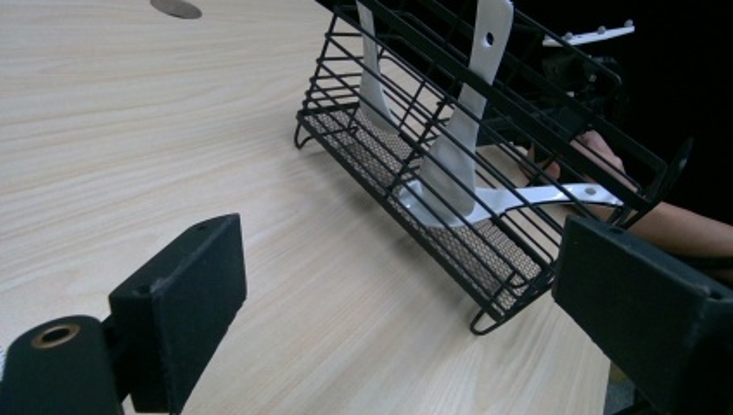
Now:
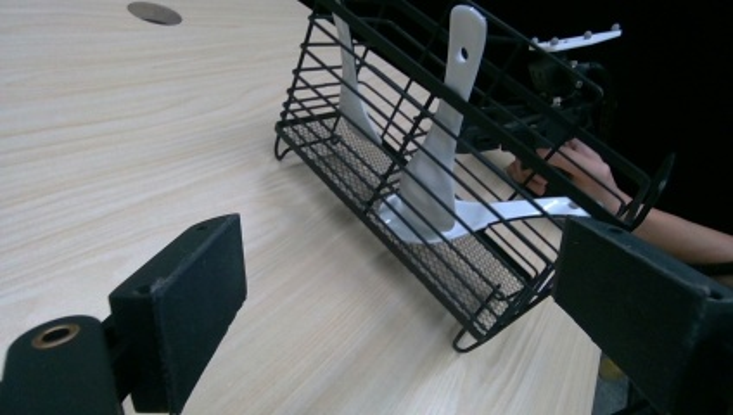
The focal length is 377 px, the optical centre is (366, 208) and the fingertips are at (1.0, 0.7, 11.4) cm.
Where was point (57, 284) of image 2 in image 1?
[95, 257]
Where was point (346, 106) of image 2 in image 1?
[368, 95]
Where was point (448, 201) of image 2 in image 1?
[470, 184]
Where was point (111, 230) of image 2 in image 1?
[143, 209]
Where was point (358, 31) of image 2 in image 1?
[382, 19]
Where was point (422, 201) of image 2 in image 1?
[444, 185]
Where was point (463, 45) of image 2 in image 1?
[489, 30]
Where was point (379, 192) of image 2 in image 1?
[400, 177]
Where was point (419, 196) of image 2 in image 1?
[440, 180]
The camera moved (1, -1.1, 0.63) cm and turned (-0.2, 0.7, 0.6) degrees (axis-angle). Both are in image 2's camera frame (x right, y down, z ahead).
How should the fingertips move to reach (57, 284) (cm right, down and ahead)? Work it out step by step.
Match in image 1: (95, 257)
Lens distortion: small
Corrected for the turn = (95, 257) rotated by (0.2, -0.7, -0.6) degrees = (89, 259)
Shift in x = 89 - 57 = 32 px
Pixels from centre = 89 - 366 = -277 px
Depth = (focal length * move right - pixels from centre * move ahead) / shift = (377 * 1 - (-277) * 0.63) / 32 = (377 - (-174.51)) / 32 = 551.51 / 32 = 17.2 cm
Right of the camera: about -14.3 cm
Down from the camera: about 3.5 cm
From the fingertips = (right, down, depth) - fingertips = (-14.3, 3.5, 17.2) - (1.0, 0.7, 11.4) = (-15.3, 2.8, 5.8) cm
Between the fingers? no
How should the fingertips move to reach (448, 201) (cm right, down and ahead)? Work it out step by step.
Match in image 1: (470, 184)
Lens distortion: small
Corrected for the turn = (470, 184) rotated by (0.2, -0.7, -0.6) degrees = (465, 182)
Shift in y = 182 - 201 = -19 px
Pixels from centre = 182 - 208 = -26 px
Depth = (focal length * move down - pixels from centre * move ahead) / shift = (377 * (-1.1) - (-26) * 0.63) / (-19) = (-414.7 - (-16.38)) / (-19) = -398.32 / (-19) = 21.0 cm
Right of the camera = (x - centre x) * depth / focal length = (448 - 366) * 21.0 / 377 = 4.6 cm
Down from the camera = (y - centre y) * depth / focal length = (201 - 208) * 21.0 / 377 = -0.4 cm
From the fingertips = (right, down, depth) - fingertips = (4.6, -0.4, 21.0) - (1.0, 0.7, 11.4) = (3.6, -1.1, 9.6) cm
Between the fingers? no
